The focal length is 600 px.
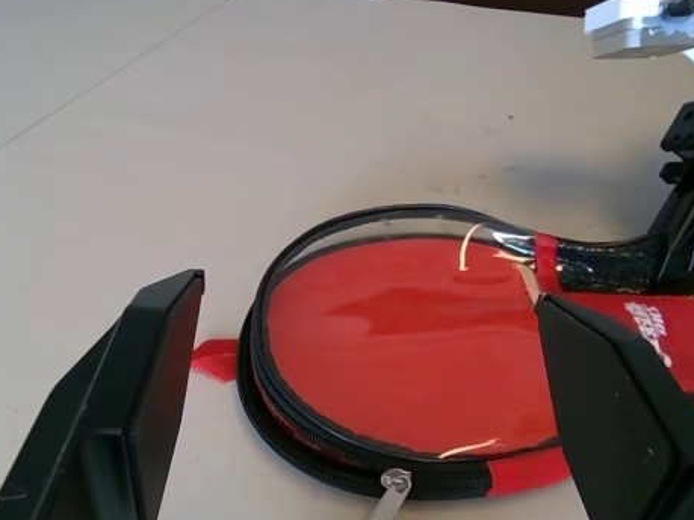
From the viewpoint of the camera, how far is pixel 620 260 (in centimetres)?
32.0

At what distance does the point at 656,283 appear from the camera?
1.047 ft

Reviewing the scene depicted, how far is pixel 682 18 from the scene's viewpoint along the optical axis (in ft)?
0.997

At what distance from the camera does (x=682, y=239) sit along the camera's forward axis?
0.316 m

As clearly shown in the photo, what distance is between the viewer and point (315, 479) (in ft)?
0.843

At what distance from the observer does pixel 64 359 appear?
301 millimetres

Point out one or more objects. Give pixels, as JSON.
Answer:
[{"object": "paddle", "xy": [419, 337]}]

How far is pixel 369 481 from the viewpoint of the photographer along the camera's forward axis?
0.244 m
